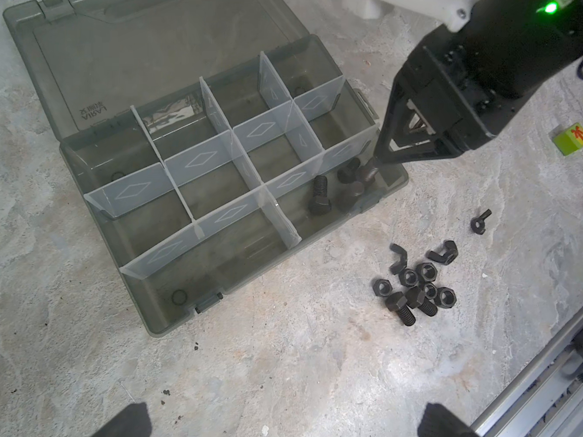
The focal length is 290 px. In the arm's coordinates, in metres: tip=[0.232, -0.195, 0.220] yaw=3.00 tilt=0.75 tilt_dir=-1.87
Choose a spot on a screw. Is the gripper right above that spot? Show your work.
Screw: at (396, 302)
Going straight down, the gripper lands at: (257, 359)
Error right in the image ≈ 0.145 m
Error up in the image ≈ 0.053 m
Image right, in the arm's axes = (cos(yaw), sin(yaw)) = (cos(3.00), sin(3.00)) = (-0.990, 0.141)
Image up, in the arm's axes = (-sin(yaw), cos(yaw)) = (-0.141, -0.990)
Move = error right × image right + error up × image up = 0.145 × (-0.990, 0.141) + 0.053 × (-0.141, -0.990) = (-0.151, -0.032) m
New position = tip + move = (0.232, -0.195) + (-0.151, -0.032) = (0.081, -0.227) m
Length of the move = √((-0.151)² + (-0.032)²) = 0.154 m
Lined up (within 0.02 m)? 0.154 ≥ 0.02, so no
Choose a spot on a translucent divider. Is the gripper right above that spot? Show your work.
Translucent divider: at (315, 103)
Going straight down, the gripper lands at: (257, 359)
Error right in the image ≈ 0.057 m
Error up in the image ≈ 0.263 m
Image right, in the arm's axes = (cos(yaw), sin(yaw)) = (cos(3.00), sin(3.00)) = (-0.990, 0.141)
Image up, in the arm's axes = (-sin(yaw), cos(yaw)) = (-0.141, -0.990)
Move = error right × image right + error up × image up = 0.057 × (-0.990, 0.141) + 0.263 × (-0.141, -0.990) = (-0.094, -0.252) m
New position = tip + move = (0.232, -0.195) + (-0.094, -0.252) = (0.138, -0.447) m
Length of the move = √((-0.094)² + (-0.252)²) = 0.269 m
Lined up (within 0.02 m)? 0.269 ≥ 0.02, so no
